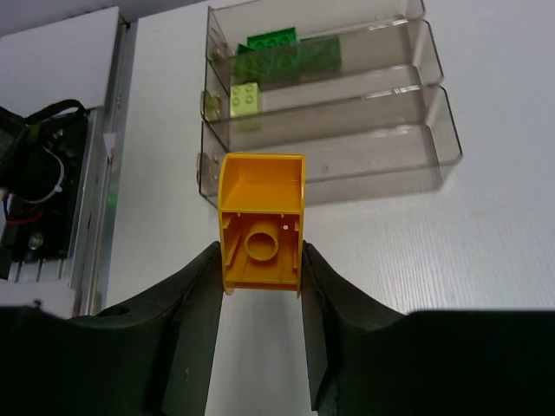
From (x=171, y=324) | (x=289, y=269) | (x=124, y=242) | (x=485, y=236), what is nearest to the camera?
(x=171, y=324)

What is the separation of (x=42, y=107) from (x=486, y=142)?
1.887 feet

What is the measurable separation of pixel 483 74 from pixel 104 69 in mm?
488

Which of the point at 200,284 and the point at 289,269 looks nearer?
the point at 200,284

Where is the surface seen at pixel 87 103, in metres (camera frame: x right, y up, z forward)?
(-0.266, 0.153, 0.469)

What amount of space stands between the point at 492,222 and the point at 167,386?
0.323 m

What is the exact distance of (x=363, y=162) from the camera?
35.3cm

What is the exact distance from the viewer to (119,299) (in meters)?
0.363

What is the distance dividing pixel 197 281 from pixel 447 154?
283 millimetres

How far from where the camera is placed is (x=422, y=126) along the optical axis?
352mm

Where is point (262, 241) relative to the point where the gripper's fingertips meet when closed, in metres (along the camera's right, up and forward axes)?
(0.000, 0.004, -0.002)

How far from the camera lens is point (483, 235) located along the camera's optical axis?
30.4 centimetres

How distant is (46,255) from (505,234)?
0.481 m

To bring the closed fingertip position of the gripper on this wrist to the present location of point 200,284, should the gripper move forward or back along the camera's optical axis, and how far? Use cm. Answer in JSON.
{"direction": "back", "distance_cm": 5.2}

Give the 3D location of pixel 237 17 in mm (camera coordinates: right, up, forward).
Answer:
(-49, 235, 404)

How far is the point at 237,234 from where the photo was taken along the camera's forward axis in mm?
147

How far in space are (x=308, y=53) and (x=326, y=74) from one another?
39mm

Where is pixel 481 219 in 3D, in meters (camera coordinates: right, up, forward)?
(0.187, -0.006, 0.309)

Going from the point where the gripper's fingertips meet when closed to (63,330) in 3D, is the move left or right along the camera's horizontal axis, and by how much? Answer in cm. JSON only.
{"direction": "left", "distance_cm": 1.9}

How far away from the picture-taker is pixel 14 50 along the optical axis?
54.8 cm

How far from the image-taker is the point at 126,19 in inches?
21.70

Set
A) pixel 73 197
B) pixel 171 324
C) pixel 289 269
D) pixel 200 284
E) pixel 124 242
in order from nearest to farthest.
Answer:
pixel 171 324
pixel 200 284
pixel 289 269
pixel 124 242
pixel 73 197

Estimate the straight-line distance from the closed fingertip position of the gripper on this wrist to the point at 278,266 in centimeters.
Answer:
1.0

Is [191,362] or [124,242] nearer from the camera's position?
[191,362]

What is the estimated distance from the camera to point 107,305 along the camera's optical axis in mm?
363

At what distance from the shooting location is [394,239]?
320 millimetres

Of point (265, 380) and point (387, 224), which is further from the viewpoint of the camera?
point (387, 224)
